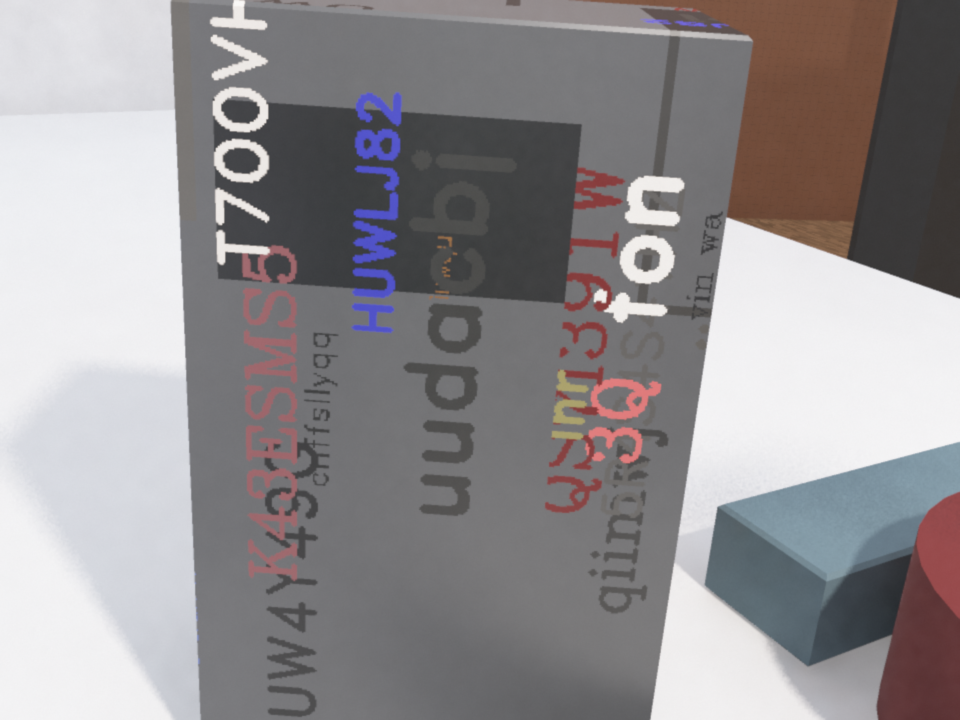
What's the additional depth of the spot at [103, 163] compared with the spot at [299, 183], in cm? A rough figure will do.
Roughly 59 centimeters.
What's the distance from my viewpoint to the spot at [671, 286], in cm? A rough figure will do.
Roughly 20 centimeters.
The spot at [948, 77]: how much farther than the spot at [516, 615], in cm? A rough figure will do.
Roughly 103 centimeters.
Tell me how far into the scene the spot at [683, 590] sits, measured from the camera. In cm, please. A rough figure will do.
Roughly 32 centimeters.
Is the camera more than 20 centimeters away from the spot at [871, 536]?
Yes.
